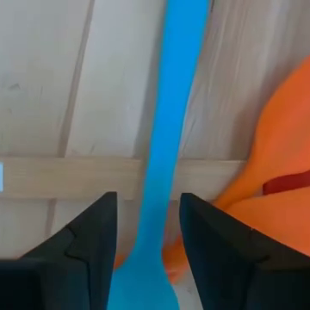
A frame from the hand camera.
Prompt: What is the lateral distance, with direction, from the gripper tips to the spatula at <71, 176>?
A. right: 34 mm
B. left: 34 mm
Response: B

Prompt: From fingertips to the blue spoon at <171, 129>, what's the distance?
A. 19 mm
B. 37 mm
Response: B

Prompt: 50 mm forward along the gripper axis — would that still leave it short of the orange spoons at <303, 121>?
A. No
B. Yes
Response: A

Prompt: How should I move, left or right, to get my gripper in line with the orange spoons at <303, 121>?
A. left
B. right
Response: B

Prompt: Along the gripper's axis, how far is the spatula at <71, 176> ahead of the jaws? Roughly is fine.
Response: 17 mm

